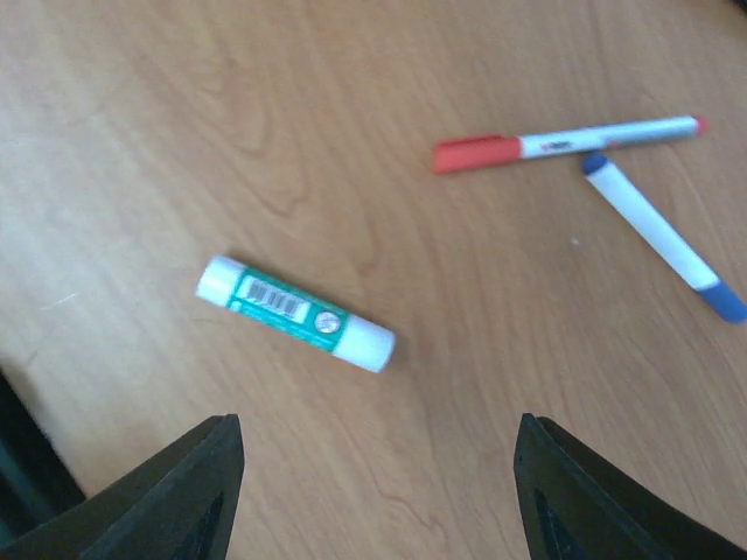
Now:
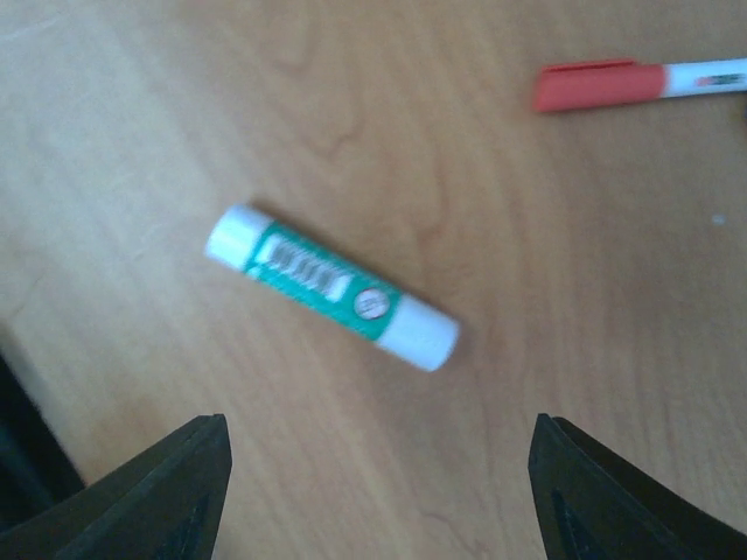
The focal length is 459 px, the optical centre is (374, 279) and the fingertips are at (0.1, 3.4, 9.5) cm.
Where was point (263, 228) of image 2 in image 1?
[241, 271]
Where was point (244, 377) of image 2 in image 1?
[228, 394]
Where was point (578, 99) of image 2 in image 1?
[463, 163]
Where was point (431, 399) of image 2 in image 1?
[380, 397]
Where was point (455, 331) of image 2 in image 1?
[393, 340]
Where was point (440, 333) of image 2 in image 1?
[381, 342]
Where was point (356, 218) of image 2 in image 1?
[310, 259]
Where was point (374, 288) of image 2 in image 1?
[328, 311]
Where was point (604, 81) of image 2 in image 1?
[479, 150]
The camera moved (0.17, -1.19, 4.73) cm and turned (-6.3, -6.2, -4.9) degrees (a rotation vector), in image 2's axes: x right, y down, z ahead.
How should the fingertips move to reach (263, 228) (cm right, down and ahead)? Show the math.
Same point in image 1: (241, 271)
Lens distortion: small
With the camera's turn undone = (241, 271) rotated by (6.3, 6.2, 4.9) degrees = (296, 212)
Disparity in x = 296 − 263 = 33 px
Pixels from centre = 296 − 374 = -78 px
Depth = (focal length × move right − pixels from centre × move ahead) ÷ disparity = (459 × 0.17 − (-78) × 4.73) ÷ 33 = (78.03 − (-368.94)) ÷ 33 = 446.97 ÷ 33 = 13.5 cm
Right of the camera = (x − centre x) × depth ÷ focal length = (263 − 374) × 13.5 ÷ 459 = -3.3 cm
Down from the camera = (y − centre y) × depth ÷ focal length = (228 − 279) × 13.5 ÷ 459 = -1.5 cm
Offset = (right, down, depth) − fingertips = (-3.3, -1.5, 13.5) − (0.1, 3.4, 9.5) = (-3.4, -4.9, 4.0) cm
Would the fingertips close on that exact spot? no
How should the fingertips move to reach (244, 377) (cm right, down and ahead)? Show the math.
Same point in image 1: (228, 394)
Lens distortion: small
With the camera's turn undone = (228, 394) rotated by (6.3, 6.2, 4.9) degrees = (277, 329)
Disparity in y = 329 − 377 = -48 px
Pixels from centre = 329 − 279 = 50 px
Depth = (focal length × move down − pixels from centre × move ahead) ÷ disparity = (459 × (-1.19) − 50 × 4.73) ÷ (-48) = (-546.21 − 236.5) ÷ (-48) = -782.71 ÷ (-48) = 16.3 cm
Right of the camera = (x − centre x) × depth ÷ focal length = (244 − 374) × 16.3 ÷ 459 = -4.6 cm
Down from the camera = (y − centre y) × depth ÷ focal length = (377 − 279) × 16.3 ÷ 459 = 3.5 cm
Offset = (right, down, depth) − fingertips = (-4.6, 3.5, 16.3) − (0.1, 3.4, 9.5) = (-4.7, 0.1, 6.8) cm
Would the fingertips close on that exact spot? no
